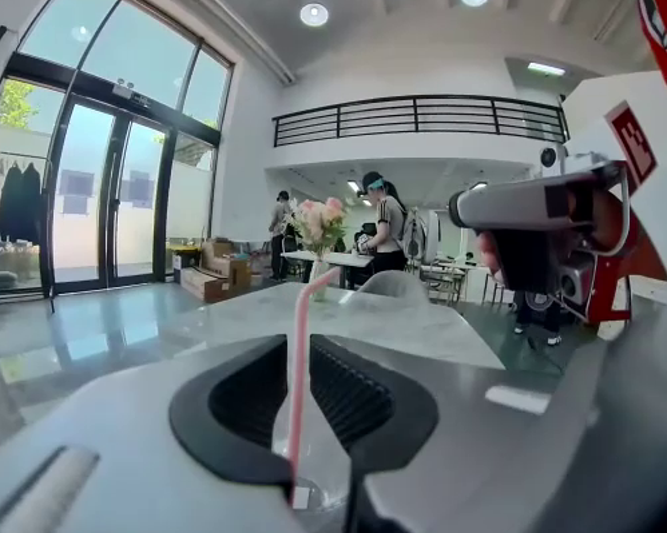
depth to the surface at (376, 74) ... 3.02 metres
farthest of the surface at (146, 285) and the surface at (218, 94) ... the surface at (218, 94)
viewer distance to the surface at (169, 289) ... 2.29 metres
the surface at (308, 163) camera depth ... 3.75 metres
